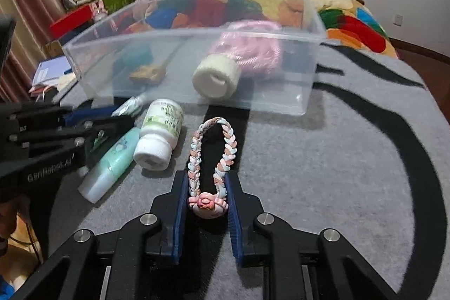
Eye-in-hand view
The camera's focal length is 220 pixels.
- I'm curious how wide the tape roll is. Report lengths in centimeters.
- It's about 3.6 cm across.
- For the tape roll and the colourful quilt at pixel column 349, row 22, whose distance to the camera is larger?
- The colourful quilt is the more distant one.
